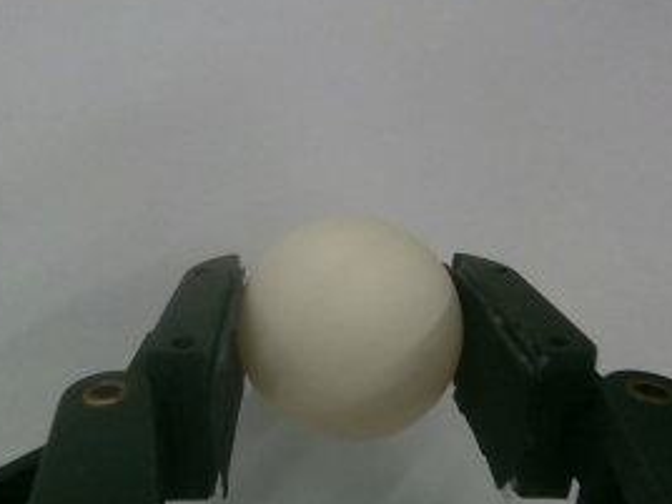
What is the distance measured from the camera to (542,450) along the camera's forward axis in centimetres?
6.7

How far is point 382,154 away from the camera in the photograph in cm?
18.6

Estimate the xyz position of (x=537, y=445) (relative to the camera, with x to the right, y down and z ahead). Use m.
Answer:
(0.024, 0.023, 0.067)

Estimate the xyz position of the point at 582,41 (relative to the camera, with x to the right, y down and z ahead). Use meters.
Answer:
(0.109, -0.093, 0.252)

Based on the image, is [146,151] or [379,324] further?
[146,151]

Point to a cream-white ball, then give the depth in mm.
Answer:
[352, 329], 73 mm

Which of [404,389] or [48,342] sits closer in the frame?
[404,389]

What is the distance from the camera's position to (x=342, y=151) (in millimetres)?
182

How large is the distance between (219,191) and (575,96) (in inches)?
6.05

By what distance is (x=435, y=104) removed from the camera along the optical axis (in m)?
0.21

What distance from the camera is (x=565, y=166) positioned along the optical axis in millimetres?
203

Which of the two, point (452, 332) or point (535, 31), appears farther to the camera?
point (535, 31)

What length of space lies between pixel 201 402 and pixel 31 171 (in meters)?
0.12

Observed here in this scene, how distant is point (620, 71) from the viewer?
0.805 feet

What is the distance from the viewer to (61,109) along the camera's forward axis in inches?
6.47

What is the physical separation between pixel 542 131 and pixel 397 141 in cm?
6.0

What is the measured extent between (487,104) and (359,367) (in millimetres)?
165

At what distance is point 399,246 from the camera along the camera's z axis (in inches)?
3.13
